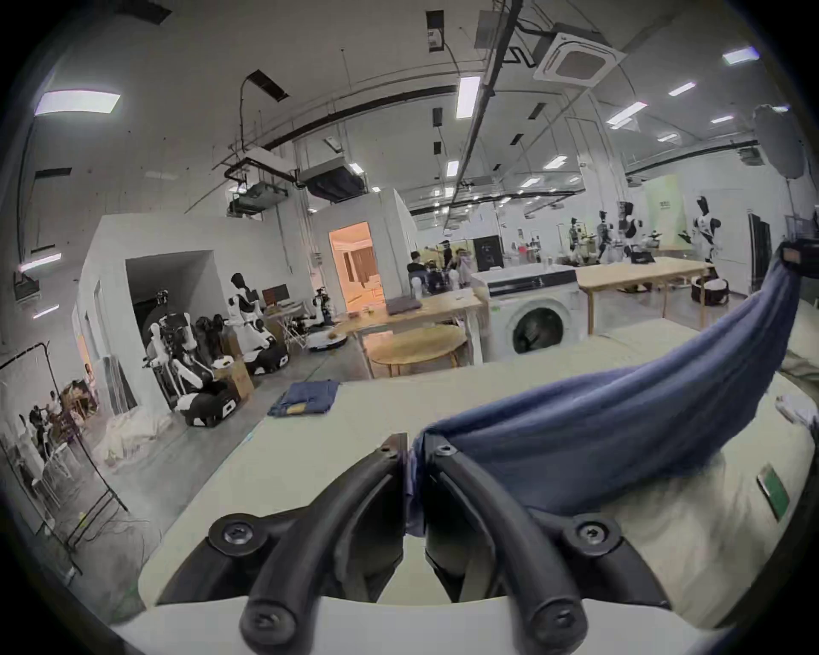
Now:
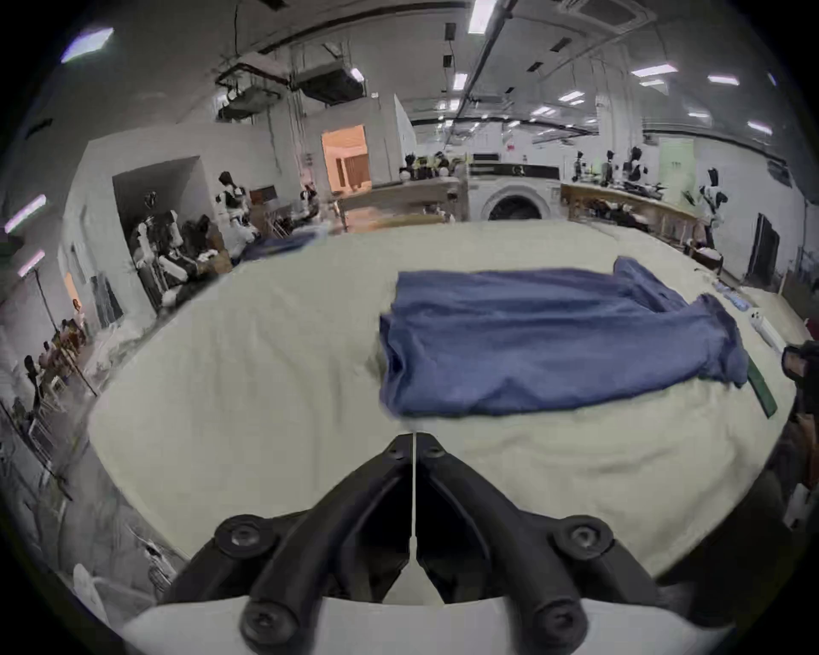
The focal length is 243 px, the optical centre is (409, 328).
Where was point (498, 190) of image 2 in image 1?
[520, 307]
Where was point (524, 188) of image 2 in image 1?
[545, 299]
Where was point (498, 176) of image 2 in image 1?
[518, 293]
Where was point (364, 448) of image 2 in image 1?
out of view
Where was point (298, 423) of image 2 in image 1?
out of view
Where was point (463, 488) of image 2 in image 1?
on the gripper
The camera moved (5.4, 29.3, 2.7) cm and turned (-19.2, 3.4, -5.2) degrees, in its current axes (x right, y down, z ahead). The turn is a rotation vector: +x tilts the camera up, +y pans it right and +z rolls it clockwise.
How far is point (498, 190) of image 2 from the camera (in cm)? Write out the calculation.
Match in image 1: (520, 307)
Lens distortion: too large to triangulate
Estimated depth ~ 119.6 cm
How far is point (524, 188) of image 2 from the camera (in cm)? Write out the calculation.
Match in image 1: (545, 299)
Lens distortion: too large to triangulate
Estimated depth ~ 115.3 cm
